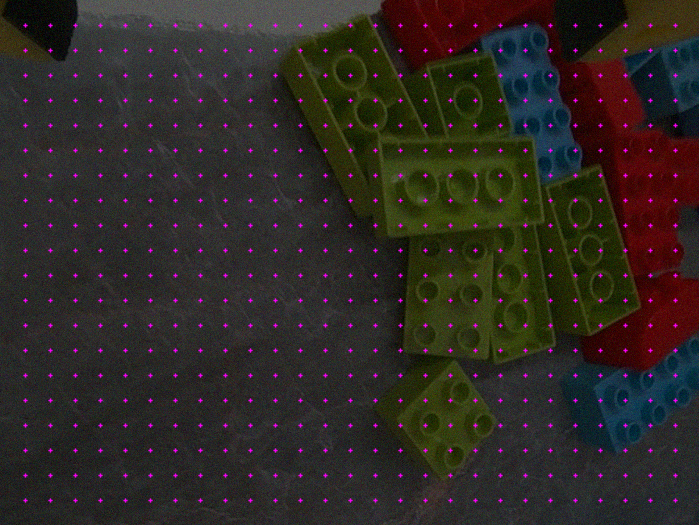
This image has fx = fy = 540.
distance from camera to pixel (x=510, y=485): 9.4 inches
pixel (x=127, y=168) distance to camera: 7.0 inches
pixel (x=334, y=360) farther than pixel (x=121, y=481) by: 1.2 inches
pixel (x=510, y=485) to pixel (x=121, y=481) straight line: 6.2 inches
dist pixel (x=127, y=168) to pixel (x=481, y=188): 4.8 inches
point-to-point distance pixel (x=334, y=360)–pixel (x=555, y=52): 6.2 inches
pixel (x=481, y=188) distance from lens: 7.6 inches
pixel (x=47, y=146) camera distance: 6.6 inches
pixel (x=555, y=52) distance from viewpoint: 9.0 inches
